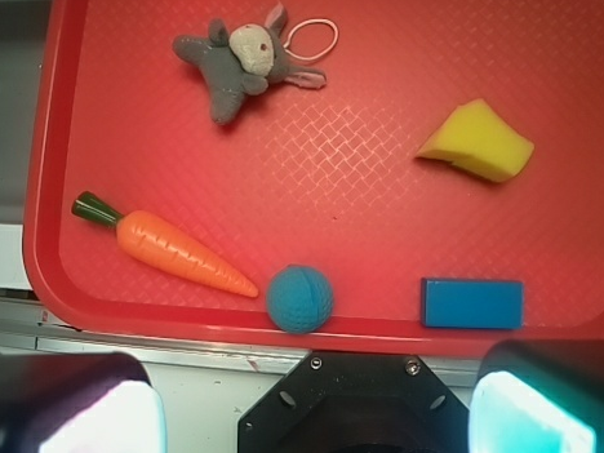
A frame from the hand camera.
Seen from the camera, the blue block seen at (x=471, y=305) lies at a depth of 26.8cm.
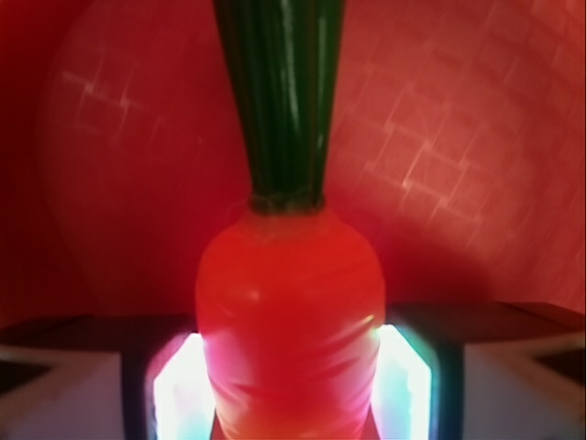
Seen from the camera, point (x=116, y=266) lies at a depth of 7.0cm.
